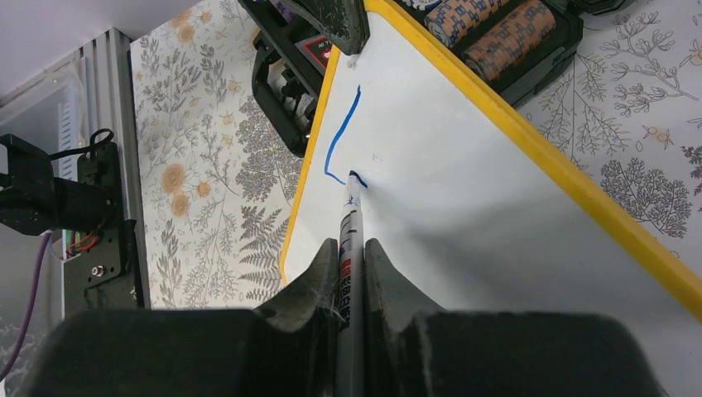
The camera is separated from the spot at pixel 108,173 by 0.492 metres.
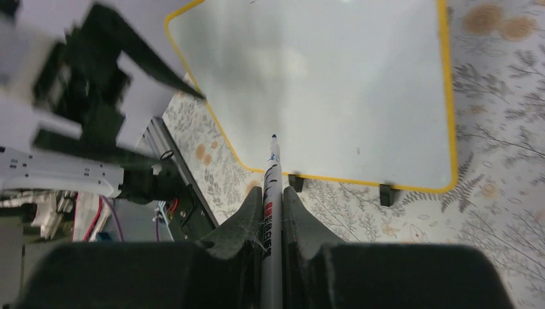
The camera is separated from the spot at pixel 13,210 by 1.350 metres.
